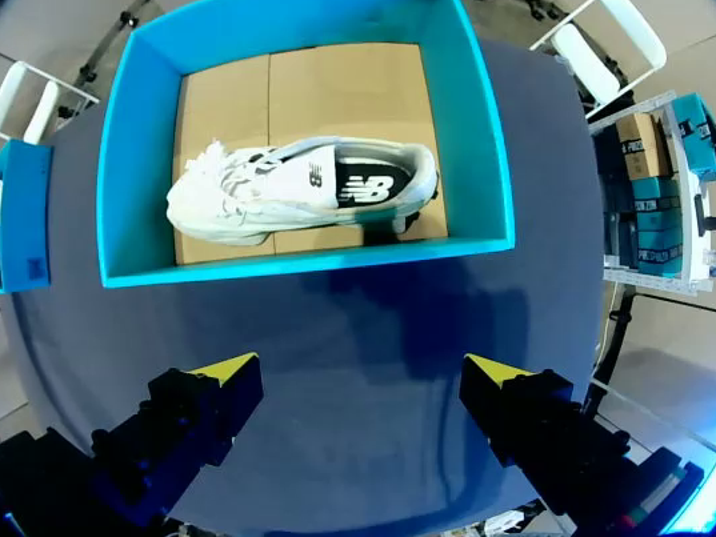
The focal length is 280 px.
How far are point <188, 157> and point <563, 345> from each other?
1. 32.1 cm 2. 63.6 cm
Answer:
2
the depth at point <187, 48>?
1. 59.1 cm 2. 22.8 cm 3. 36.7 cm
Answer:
2
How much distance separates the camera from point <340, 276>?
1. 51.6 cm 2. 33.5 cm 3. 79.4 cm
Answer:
2
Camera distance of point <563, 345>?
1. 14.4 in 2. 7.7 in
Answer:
1
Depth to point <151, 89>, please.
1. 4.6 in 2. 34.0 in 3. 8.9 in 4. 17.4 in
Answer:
3
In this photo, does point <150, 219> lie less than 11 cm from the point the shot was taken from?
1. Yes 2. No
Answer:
2
